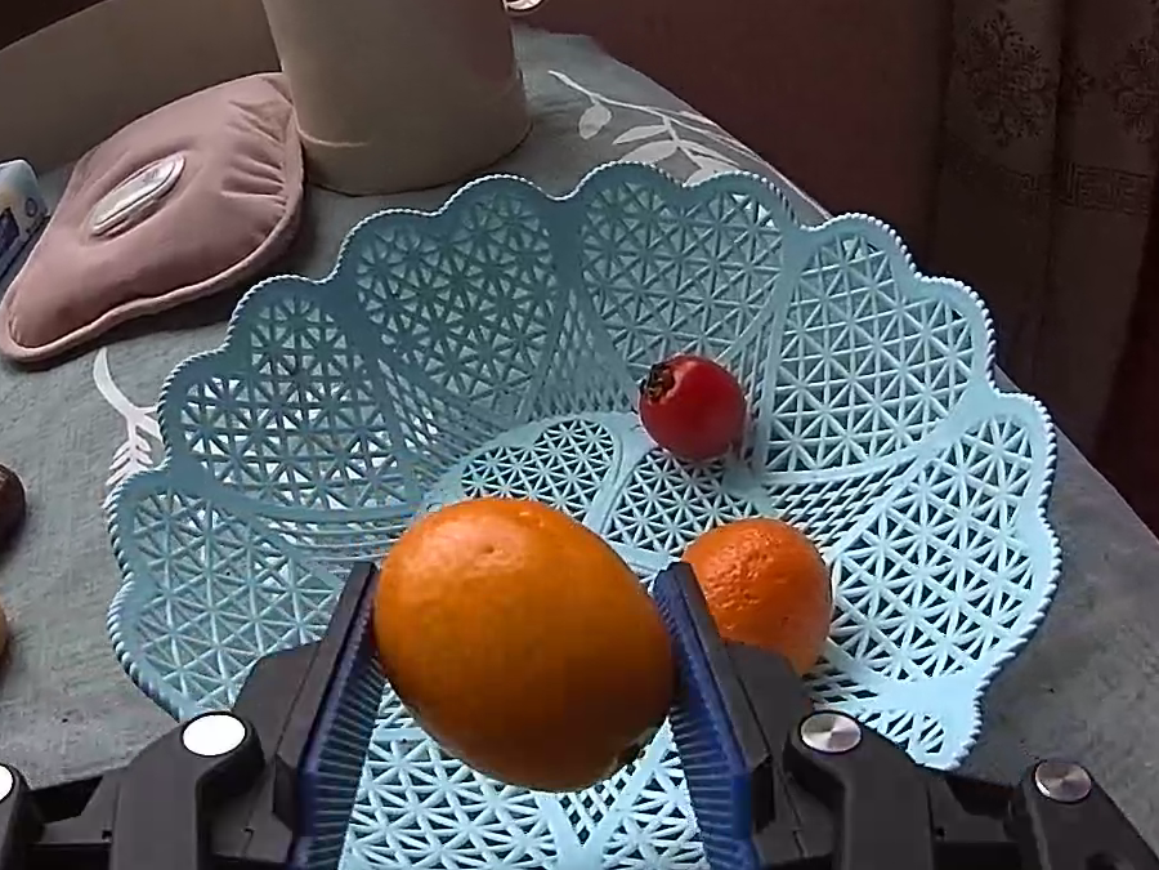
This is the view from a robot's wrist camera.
### Versus the light blue lattice basket located at 477,342, is the red fruit located at 692,406 further right or further left in the image?
right

### Image-space vertical direction needed to move the orange located at 520,638 onto the light blue lattice basket located at 477,342: up or down?
up

### i want the orange located at 520,638 where the red fruit located at 692,406 is. how far left/right, up/down and forward/back in camera terms? Use inches. Round it. Positive means left and up and forward.
(-2, 1, 5)

### Based on the image, is the red fruit located at 692,406 more than 0.6 inches across? Return a boolean.
True

### Measured from the camera, is the light blue lattice basket located at 477,342 closer or farther than the orange located at 520,638?
farther

